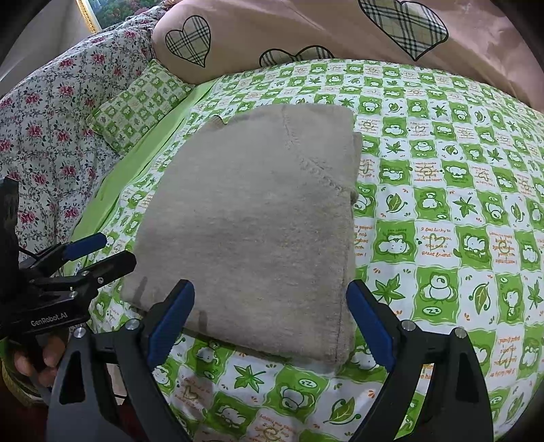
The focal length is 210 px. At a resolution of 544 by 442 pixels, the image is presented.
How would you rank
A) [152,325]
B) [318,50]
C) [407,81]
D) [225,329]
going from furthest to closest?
[318,50], [407,81], [225,329], [152,325]

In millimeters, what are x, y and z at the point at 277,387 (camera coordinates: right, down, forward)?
(6, 120, 125)

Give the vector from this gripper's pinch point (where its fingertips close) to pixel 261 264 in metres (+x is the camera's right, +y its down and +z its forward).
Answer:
(-0.007, -0.011, 0.013)

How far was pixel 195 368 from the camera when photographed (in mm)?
145

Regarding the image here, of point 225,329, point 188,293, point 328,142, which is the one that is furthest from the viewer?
point 328,142

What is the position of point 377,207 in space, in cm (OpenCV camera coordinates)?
(10.6, -2.0, 18.7)

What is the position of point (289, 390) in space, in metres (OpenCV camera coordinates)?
(0.014, 0.121, 0.121)

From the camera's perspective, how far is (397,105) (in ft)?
0.81

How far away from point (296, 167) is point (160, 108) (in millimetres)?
616

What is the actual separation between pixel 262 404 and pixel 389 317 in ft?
0.41

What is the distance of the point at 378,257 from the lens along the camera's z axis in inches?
6.25

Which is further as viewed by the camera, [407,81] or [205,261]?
[407,81]

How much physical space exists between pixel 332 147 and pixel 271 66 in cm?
41.7

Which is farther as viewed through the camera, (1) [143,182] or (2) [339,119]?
(1) [143,182]

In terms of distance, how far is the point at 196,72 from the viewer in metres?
0.52

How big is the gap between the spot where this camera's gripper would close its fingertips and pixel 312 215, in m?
0.06

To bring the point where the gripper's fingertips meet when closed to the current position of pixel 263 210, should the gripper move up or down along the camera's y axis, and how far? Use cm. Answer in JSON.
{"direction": "up", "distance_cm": 4.8}

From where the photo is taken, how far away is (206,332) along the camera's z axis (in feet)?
0.46

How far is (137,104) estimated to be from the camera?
485 millimetres

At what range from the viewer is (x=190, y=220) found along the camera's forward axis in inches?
6.81

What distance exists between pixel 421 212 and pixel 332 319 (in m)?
0.14

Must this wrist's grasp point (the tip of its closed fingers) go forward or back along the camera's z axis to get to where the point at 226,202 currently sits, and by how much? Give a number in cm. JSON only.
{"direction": "forward", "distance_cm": 4.0}

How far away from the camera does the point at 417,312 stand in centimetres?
11.3

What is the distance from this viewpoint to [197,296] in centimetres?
14.7

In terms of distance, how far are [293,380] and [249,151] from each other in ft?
0.68

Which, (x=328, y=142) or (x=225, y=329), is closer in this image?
(x=225, y=329)
